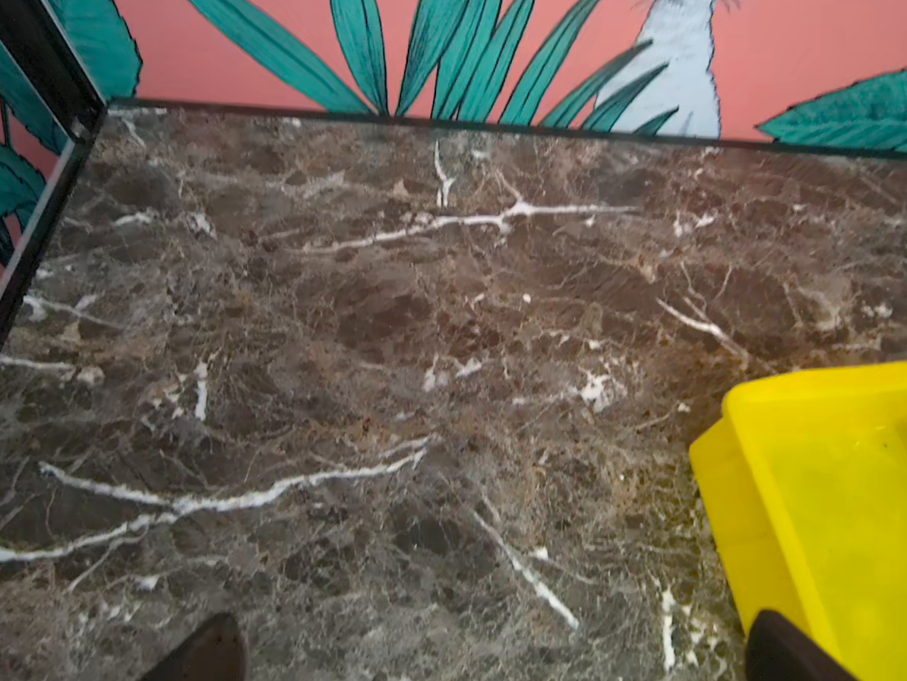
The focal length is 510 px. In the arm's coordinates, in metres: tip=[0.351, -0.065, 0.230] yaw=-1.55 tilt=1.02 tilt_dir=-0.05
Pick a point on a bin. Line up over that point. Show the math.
Bin: pixel (841, 388)
Where the gripper would land: (451, 667)
Gap right in the image ≈ 0.218 m
Gap up in the image ≈ 0.130 m
Image right, in the arm's axes = (cos(yaw), sin(yaw)) = (cos(-1.55), sin(-1.55)) = (0.021, -1.000)
Image up, in the arm's axes = (-sin(yaw), cos(yaw)) = (1.000, 0.021)
Move = gap right · image right + gap up · image up = 0.218 · (0.021, -1.000) + 0.130 · (1.000, 0.021) = (0.135, -0.215) m
New position = tip + move = (0.351, -0.065) + (0.135, -0.215) = (0.486, -0.280) m
Distance to move = √(0.135² + (-0.215)²) = 0.254 m
Lined up to begin with (within 0.02 m)? 0.254 ≥ 0.02, so no
